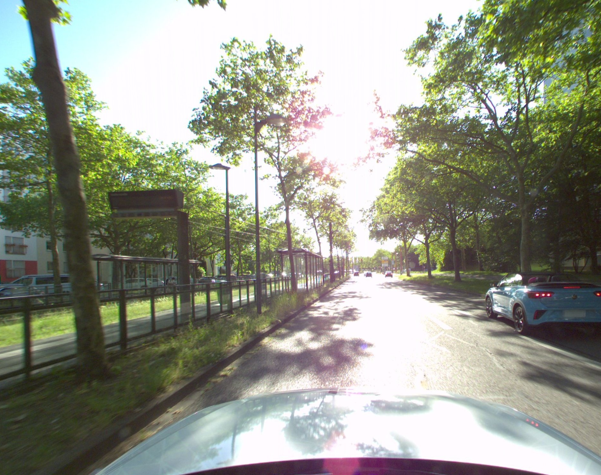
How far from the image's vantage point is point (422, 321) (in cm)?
849

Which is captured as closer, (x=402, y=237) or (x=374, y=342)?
(x=374, y=342)

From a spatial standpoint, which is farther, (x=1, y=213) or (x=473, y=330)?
(x=1, y=213)

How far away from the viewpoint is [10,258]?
42306 mm

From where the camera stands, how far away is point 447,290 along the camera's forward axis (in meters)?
20.7

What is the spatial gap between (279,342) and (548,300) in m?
5.78

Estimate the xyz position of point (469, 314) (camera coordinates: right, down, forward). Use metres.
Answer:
(5.67, 2.52, 9.43)

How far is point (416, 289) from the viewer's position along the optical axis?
2295 cm

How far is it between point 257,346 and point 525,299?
235 inches

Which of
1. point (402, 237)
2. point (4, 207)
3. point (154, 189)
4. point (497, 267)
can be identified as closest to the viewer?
point (154, 189)

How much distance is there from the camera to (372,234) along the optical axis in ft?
181

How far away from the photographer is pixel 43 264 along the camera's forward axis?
46269mm

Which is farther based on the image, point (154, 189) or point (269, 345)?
point (154, 189)

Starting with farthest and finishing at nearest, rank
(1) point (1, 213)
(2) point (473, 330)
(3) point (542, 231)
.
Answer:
(1) point (1, 213)
(3) point (542, 231)
(2) point (473, 330)

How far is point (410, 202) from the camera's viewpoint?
23942mm

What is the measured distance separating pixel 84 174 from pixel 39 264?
5155 centimetres

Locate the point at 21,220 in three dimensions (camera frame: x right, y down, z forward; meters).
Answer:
(-21.22, -1.06, 28.18)

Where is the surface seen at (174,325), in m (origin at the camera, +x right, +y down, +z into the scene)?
(-2.51, 1.80, 6.65)

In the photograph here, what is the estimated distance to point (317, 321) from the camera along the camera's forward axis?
9.27m

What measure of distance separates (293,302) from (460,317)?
18.7 feet

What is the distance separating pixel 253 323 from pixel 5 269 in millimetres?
46967

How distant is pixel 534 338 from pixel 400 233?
4721cm

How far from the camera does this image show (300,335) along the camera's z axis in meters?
7.34
